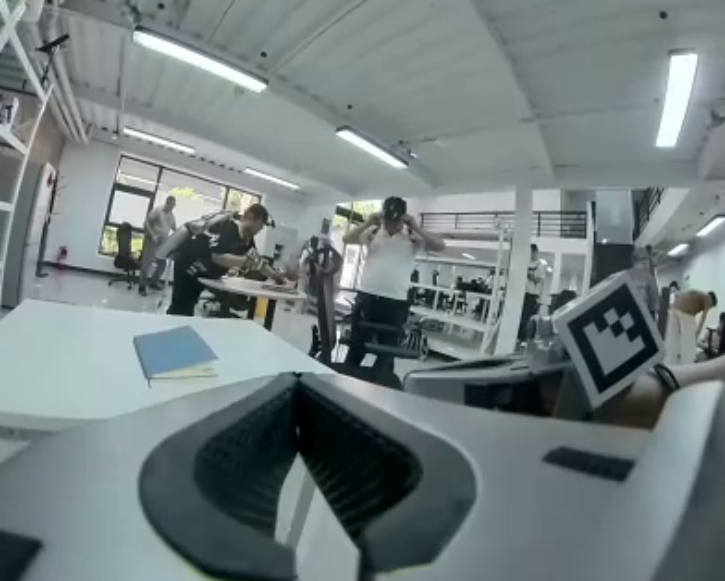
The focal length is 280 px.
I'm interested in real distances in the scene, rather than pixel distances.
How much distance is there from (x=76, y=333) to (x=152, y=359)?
0.228m

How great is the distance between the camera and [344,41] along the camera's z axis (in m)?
1.744

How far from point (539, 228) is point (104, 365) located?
5.853m

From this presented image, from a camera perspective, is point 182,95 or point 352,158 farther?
point 352,158

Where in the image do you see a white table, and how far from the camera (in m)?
(50,372), 0.285 m

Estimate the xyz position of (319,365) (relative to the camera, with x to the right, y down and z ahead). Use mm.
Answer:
(-115, 210, 771)

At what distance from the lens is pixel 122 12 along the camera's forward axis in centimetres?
79.1

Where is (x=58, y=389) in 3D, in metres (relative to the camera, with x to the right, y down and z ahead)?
(-0.439, 0.181, 0.264)

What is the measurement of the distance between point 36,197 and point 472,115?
4.540m

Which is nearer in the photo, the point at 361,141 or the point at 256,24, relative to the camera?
the point at 256,24

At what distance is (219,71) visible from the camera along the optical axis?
5.271ft

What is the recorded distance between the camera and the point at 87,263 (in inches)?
131.25

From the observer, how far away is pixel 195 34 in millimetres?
1483

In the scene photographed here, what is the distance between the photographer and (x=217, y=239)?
6.497ft

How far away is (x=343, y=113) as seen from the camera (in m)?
2.873

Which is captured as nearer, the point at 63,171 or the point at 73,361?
the point at 73,361

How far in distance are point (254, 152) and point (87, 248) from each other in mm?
3463

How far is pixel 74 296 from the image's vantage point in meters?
2.344

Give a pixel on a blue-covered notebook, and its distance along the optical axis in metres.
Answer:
(176, 354), 0.509 metres
